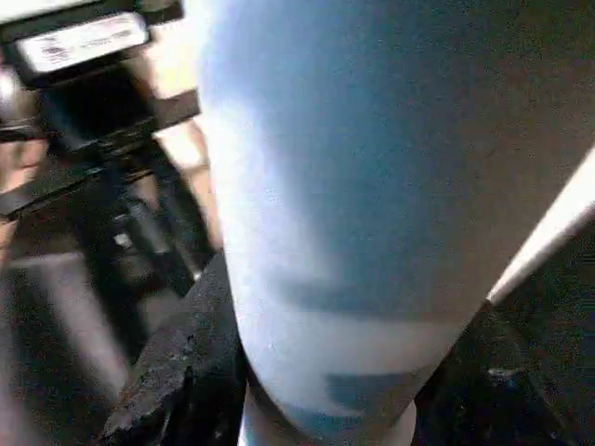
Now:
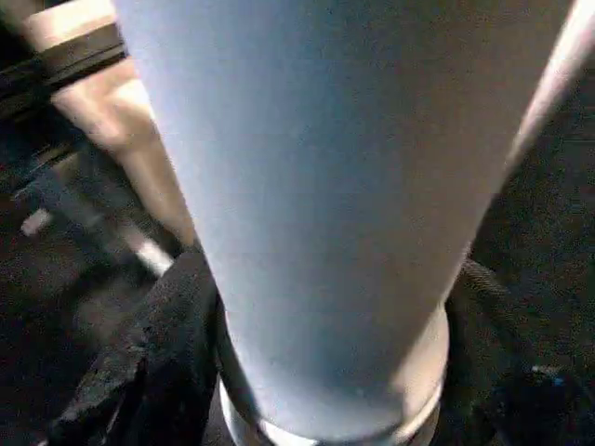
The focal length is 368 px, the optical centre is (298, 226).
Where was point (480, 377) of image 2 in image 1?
on the gripper
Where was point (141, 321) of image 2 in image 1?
on the gripper
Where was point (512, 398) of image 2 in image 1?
on the gripper
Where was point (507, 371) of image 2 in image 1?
on the gripper
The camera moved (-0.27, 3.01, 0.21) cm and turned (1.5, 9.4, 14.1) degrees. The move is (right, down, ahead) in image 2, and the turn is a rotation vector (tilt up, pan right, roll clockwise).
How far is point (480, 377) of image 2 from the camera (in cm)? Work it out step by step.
Match in image 1: it moves with the camera, so can't triangulate
Estimated depth ≈ 6.8 cm
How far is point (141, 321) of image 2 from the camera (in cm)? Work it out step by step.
Match in image 1: it moves with the camera, so can't triangulate
Estimated depth ≈ 7.1 cm
